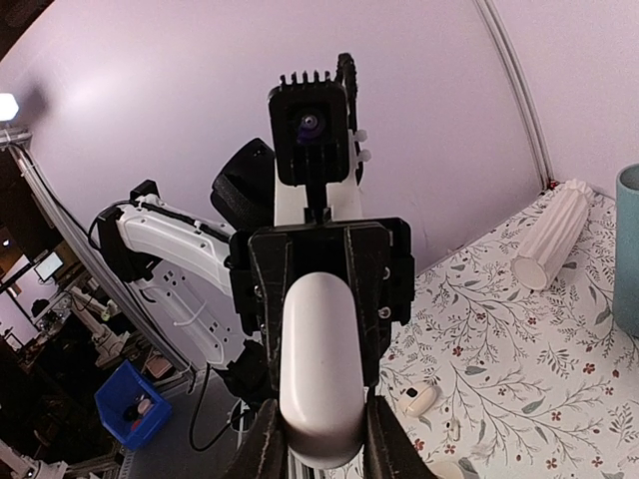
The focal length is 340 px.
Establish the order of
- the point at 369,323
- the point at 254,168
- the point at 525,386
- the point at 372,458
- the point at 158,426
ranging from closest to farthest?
the point at 372,458 → the point at 369,323 → the point at 254,168 → the point at 525,386 → the point at 158,426

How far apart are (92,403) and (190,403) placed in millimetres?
2908

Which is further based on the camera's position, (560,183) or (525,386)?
(560,183)

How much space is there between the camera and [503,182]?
722 millimetres

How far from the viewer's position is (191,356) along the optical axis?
2.568 feet

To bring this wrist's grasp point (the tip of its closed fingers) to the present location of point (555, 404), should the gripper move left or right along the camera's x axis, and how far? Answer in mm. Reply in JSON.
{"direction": "right", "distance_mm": 289}

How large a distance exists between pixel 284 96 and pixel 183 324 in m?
0.43

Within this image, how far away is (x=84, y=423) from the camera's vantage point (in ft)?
7.52

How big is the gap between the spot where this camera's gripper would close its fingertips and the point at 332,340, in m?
0.02

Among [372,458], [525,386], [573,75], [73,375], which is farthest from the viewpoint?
[73,375]

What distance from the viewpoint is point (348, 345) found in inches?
3.62

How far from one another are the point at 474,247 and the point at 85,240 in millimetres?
850

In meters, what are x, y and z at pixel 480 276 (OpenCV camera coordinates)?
(0.299, 0.074, 0.586)

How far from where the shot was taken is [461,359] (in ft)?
1.52

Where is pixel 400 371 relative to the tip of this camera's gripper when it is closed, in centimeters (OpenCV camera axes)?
(12.7, 16.3, 41.5)

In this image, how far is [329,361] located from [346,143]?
0.11 m

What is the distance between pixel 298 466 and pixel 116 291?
547mm

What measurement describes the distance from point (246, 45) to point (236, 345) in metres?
0.53

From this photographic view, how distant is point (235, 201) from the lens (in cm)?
24.6

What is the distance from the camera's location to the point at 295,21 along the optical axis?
55.0 centimetres

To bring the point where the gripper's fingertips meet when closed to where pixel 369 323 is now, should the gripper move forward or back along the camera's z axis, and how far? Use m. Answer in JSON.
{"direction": "forward", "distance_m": 0.029}

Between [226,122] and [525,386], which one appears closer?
[525,386]

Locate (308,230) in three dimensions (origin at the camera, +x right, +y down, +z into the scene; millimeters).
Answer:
(-6, -4, 170)

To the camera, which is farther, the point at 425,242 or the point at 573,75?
the point at 425,242

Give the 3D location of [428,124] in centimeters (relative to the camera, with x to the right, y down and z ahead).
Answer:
(22.3, -23.4, 65.4)

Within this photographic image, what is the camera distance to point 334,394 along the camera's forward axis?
80 mm

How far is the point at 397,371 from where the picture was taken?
51.1 centimetres
